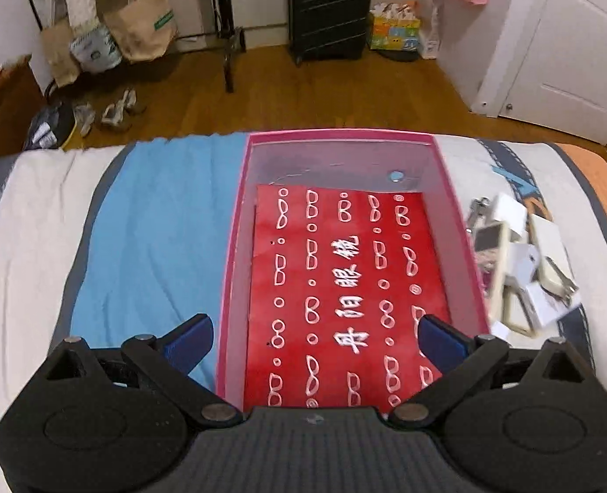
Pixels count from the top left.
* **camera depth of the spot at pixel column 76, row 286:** 35 cm
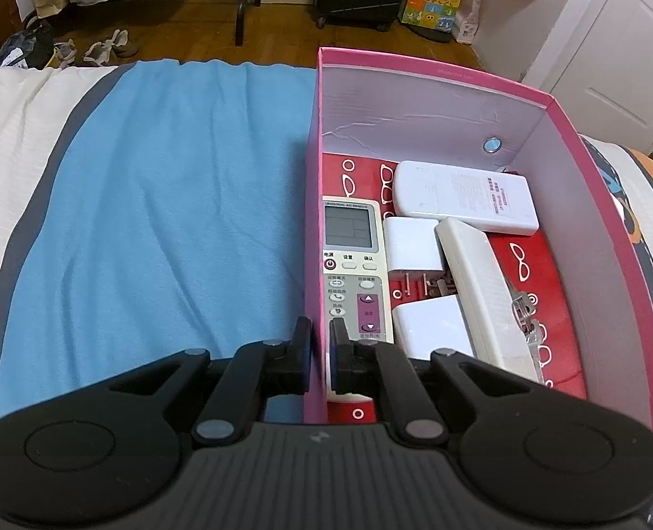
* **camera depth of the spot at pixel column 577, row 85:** 100 cm
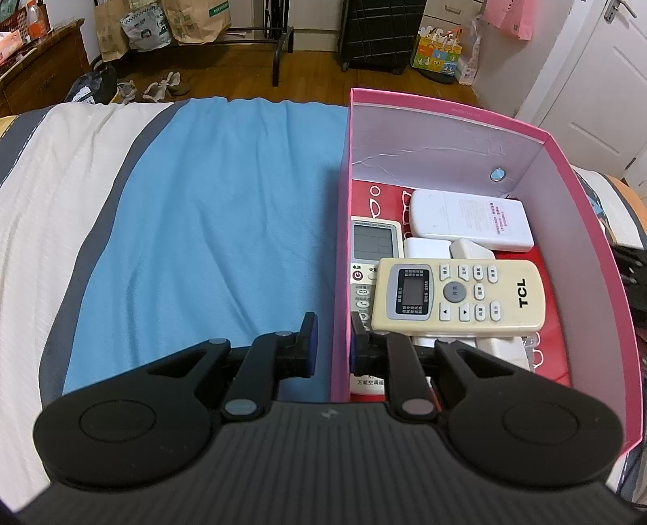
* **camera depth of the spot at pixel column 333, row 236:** 26 cm
